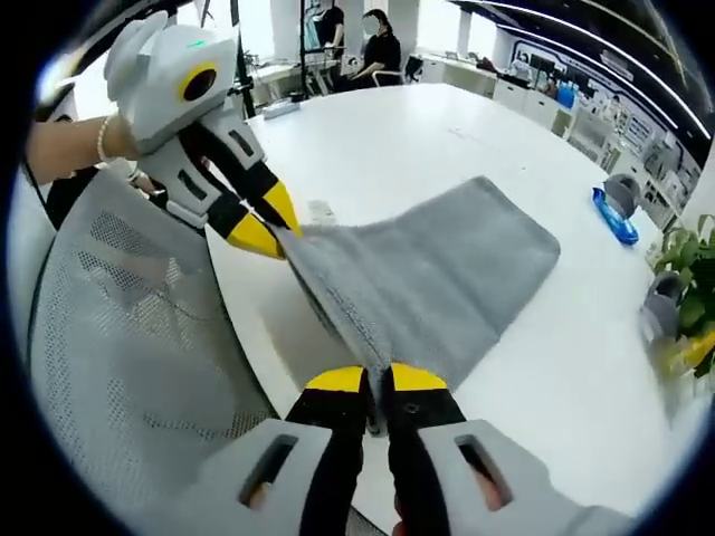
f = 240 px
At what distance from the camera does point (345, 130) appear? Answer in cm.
48.1 centimetres
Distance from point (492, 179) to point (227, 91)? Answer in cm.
42.2 centimetres
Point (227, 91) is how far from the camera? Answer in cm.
10.9 centimetres
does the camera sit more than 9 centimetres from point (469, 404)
Yes
